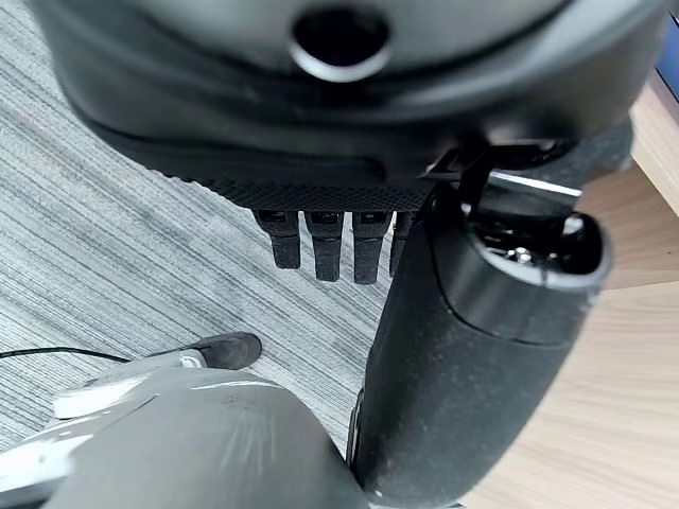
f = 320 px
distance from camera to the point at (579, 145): 5.1 cm
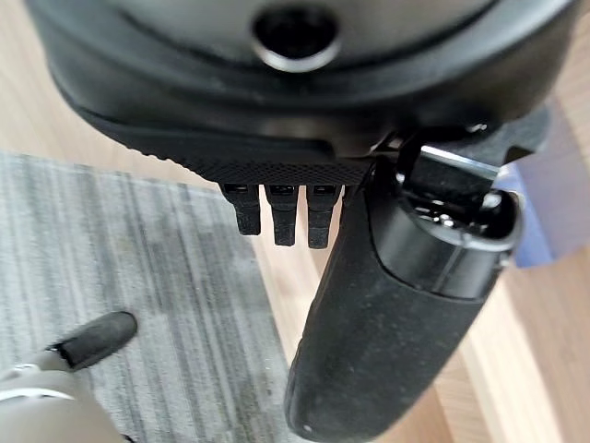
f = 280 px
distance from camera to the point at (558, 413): 28.0 cm
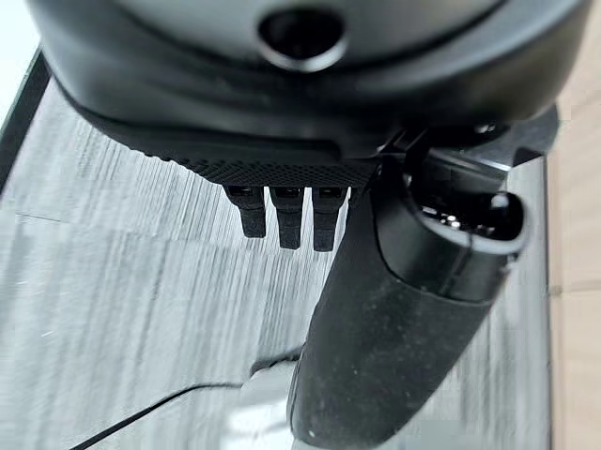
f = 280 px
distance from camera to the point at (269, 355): 55.1 cm
